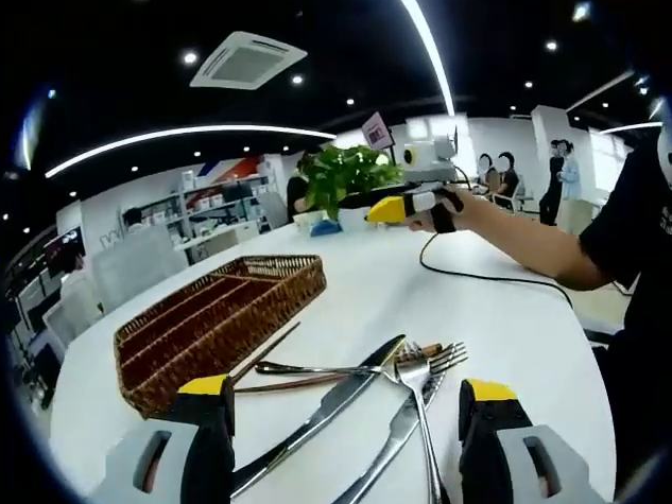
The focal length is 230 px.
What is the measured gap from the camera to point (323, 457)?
3.89 inches

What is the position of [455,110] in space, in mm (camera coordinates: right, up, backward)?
(2516, 3166, -3648)

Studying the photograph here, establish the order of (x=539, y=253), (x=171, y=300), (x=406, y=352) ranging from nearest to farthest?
(x=406, y=352) < (x=539, y=253) < (x=171, y=300)

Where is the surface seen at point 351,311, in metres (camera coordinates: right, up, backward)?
(0.021, -0.077, -0.284)

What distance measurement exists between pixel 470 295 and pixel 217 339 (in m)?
0.313

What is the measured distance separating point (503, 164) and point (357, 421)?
326.4 cm

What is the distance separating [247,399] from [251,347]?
0.077m

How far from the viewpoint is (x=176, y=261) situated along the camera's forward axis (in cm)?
84.9

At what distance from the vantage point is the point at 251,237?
116.13 inches

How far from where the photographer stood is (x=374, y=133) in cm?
190.6

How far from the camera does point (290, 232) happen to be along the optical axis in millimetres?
1049

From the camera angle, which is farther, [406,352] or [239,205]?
[239,205]

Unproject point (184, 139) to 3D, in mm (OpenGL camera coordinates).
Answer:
(-2849, 2172, -3088)

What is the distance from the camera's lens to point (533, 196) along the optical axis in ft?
9.685

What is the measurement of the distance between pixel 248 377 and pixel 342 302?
165mm

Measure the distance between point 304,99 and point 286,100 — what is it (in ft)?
1.035

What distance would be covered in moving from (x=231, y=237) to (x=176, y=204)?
213.1 cm

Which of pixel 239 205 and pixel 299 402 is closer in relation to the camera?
pixel 299 402

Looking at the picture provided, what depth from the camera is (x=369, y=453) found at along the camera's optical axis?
98 mm

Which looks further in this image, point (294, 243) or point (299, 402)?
point (294, 243)

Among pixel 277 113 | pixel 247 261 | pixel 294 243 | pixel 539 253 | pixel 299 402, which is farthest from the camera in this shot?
pixel 277 113

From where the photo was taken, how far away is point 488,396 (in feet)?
0.206

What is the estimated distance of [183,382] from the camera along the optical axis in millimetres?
153
